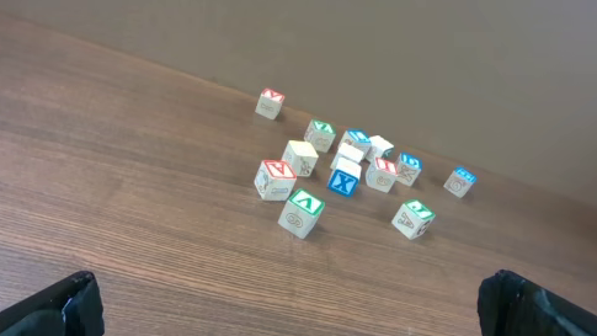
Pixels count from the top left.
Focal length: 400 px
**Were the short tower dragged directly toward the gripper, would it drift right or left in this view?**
left

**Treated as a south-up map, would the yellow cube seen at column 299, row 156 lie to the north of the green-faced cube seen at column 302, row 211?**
no

